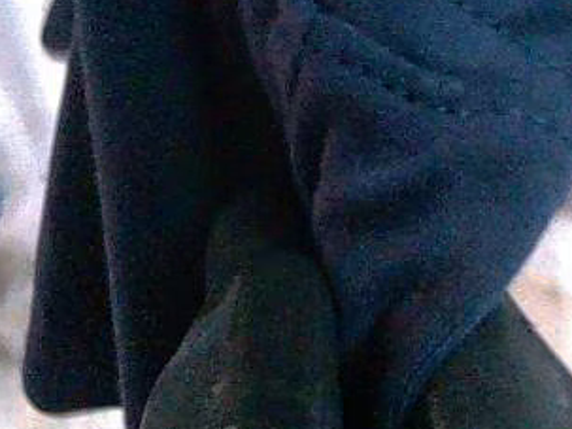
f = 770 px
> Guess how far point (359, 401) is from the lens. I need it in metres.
0.066
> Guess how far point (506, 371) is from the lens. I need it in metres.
0.061
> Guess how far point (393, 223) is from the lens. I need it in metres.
0.065
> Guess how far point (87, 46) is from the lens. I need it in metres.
0.104
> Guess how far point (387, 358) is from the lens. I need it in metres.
0.064
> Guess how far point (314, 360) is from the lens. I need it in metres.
0.061
